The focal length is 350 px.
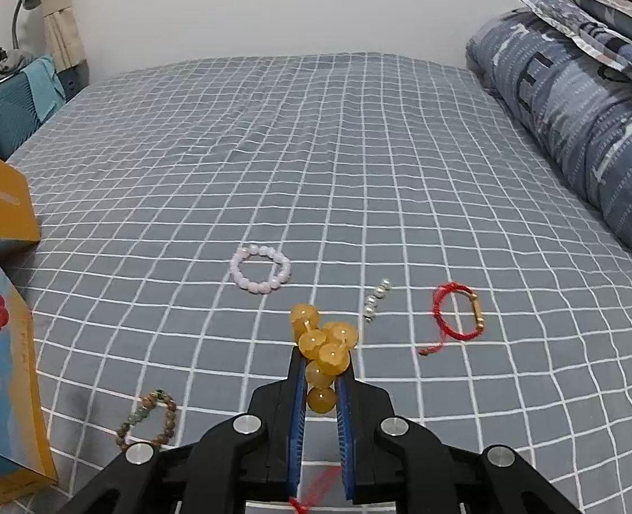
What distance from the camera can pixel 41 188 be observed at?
1.893 feet

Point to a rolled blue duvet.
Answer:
[612, 150]

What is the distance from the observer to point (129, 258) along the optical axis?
0.401 meters

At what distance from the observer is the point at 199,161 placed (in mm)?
605

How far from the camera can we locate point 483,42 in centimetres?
79.9

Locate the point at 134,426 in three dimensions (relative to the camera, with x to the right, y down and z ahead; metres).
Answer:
(-0.158, 0.143, 0.241)

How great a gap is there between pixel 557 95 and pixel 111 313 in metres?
0.840

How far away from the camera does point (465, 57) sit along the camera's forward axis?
0.942 meters

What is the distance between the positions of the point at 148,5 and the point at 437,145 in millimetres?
1089

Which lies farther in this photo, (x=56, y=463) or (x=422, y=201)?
(x=422, y=201)

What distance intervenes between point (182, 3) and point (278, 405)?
1.282 m

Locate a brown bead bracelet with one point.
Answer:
[147, 419]

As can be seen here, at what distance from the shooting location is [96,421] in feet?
0.787

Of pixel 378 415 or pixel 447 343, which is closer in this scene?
pixel 378 415

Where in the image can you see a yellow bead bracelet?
[324,343]

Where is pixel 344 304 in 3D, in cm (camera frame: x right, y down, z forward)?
(2.8, 4.8, 34.4)

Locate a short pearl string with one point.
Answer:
[375, 299]

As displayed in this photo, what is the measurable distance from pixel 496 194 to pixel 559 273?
199 millimetres

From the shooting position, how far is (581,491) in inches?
6.99

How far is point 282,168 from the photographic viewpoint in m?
0.574

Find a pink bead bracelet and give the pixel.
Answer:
(260,270)

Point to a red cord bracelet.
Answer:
(455, 315)

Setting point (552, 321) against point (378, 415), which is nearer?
point (378, 415)
